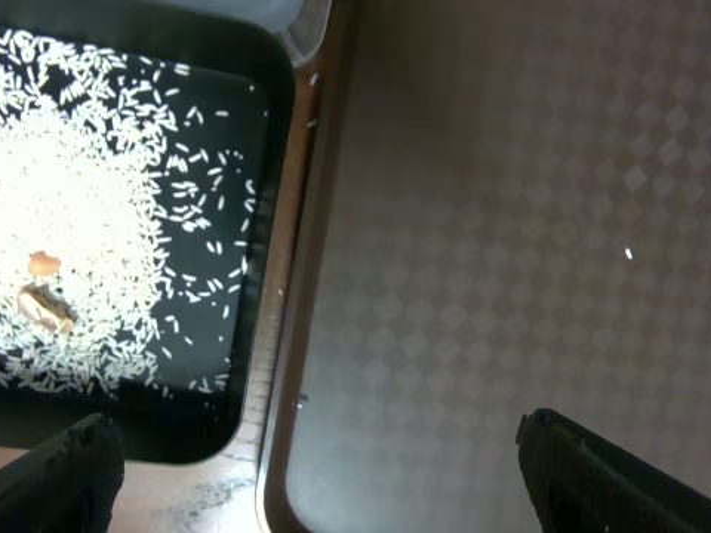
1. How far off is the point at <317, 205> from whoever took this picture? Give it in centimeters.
24.0 cm
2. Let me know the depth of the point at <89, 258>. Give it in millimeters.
221 mm
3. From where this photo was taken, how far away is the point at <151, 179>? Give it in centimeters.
22.4 cm
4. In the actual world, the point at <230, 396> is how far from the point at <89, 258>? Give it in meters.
0.095 m
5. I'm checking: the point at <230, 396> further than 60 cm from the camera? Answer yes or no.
no
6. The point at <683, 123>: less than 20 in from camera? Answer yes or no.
yes
